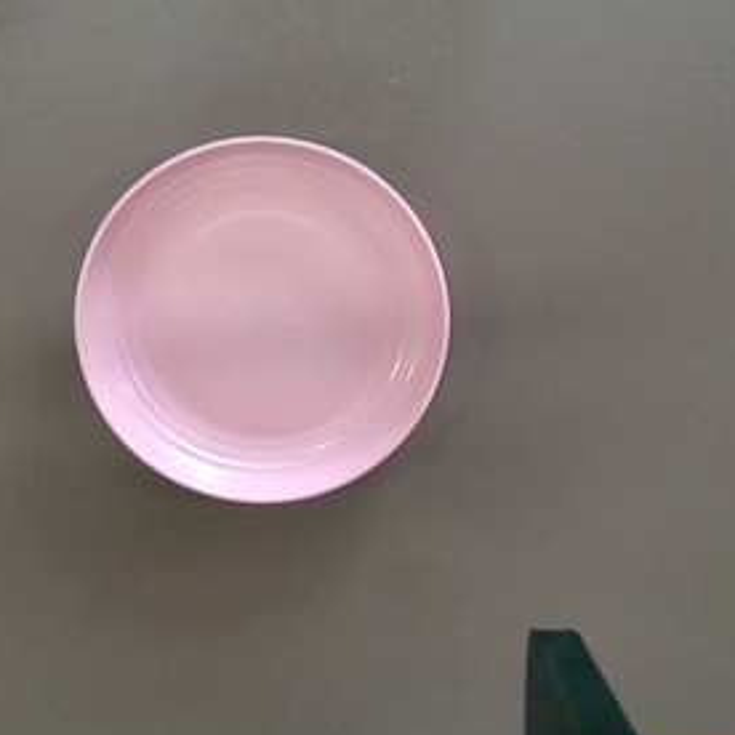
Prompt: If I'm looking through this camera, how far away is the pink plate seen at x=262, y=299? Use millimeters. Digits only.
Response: 568

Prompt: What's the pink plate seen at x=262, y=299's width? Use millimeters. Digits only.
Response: 198

